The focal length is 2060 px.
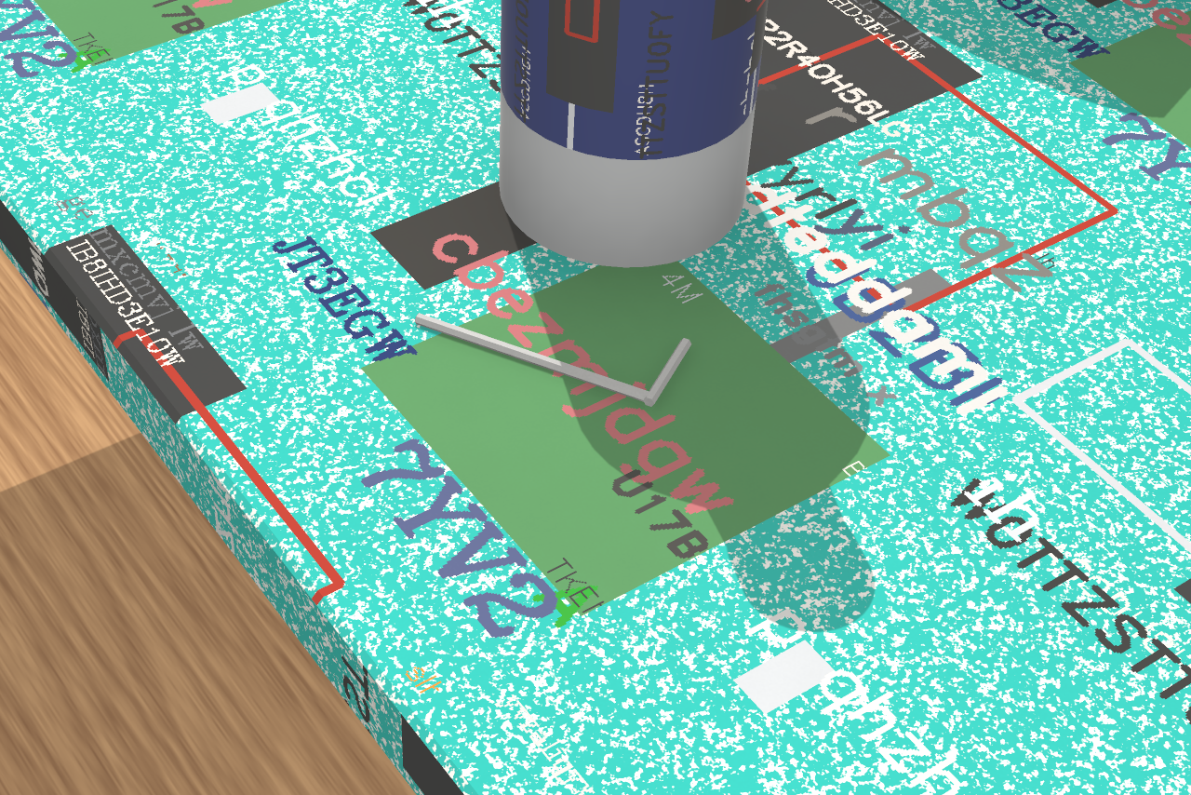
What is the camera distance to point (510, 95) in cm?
59.5

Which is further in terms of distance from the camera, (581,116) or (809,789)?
(581,116)

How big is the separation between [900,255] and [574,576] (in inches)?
6.42

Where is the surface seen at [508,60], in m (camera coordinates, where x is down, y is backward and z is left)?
(-0.096, -0.589, 0.025)

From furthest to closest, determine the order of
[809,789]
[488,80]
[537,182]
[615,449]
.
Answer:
[488,80] → [537,182] → [615,449] → [809,789]

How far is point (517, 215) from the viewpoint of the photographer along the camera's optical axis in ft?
2.03

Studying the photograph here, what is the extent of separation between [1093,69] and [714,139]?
0.575 ft

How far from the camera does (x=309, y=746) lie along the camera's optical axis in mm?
1302

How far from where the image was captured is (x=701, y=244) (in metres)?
0.62

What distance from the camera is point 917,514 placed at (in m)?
0.55

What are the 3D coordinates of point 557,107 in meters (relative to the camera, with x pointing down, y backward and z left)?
(-0.081, -0.579, 0.011)

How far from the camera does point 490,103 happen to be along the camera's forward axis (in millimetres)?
667

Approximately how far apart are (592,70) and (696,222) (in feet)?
0.21

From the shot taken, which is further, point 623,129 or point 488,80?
point 488,80

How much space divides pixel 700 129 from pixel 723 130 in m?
0.01

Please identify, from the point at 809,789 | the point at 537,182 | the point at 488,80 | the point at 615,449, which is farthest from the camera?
the point at 488,80

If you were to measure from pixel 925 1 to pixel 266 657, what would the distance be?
0.78 metres

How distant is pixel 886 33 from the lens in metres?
0.71

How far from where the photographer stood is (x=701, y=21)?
556 millimetres

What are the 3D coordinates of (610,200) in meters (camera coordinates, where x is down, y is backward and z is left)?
(-0.057, -0.594, -0.004)

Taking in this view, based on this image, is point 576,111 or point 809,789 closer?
point 809,789

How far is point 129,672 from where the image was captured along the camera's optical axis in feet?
4.39

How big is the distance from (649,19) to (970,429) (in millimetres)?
142
